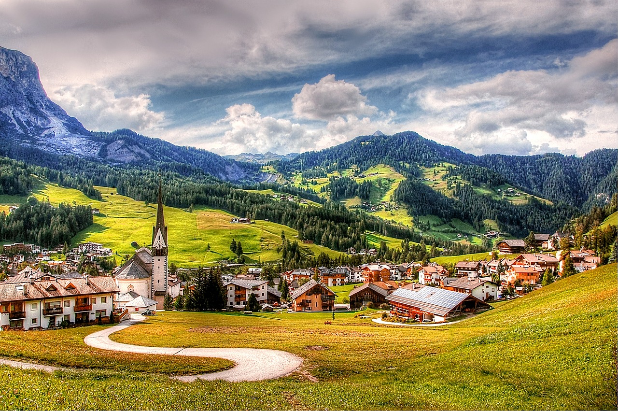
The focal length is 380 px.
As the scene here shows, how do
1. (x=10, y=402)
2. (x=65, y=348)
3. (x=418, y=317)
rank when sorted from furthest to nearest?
1. (x=418, y=317)
2. (x=65, y=348)
3. (x=10, y=402)

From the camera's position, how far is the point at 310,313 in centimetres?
7312

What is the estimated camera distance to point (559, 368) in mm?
18547

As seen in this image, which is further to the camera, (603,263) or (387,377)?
(603,263)

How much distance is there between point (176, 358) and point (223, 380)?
5.97 meters

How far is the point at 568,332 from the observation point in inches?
959

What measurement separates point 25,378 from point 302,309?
64316 millimetres

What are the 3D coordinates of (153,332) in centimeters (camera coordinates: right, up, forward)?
(-1406, -1142, 3469)

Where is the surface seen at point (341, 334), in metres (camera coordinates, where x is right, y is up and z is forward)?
(3.17, -12.55, 37.41)

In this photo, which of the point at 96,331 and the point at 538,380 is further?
the point at 96,331

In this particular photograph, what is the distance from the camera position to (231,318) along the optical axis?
169 ft

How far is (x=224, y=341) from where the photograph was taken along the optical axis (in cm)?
3030

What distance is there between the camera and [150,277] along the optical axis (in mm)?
67625

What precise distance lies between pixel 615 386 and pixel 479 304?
46239 mm

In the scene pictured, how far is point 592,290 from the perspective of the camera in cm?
4103

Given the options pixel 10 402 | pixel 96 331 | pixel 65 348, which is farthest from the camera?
pixel 96 331

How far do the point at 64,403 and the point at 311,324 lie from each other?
126 ft

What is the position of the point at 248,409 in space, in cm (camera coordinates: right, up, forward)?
(-235, -791, 1488)

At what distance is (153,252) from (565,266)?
262 ft

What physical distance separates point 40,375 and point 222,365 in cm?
852

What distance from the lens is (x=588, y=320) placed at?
2616cm

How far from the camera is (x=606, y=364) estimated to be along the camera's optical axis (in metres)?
17.9

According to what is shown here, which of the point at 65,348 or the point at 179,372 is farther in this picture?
the point at 65,348
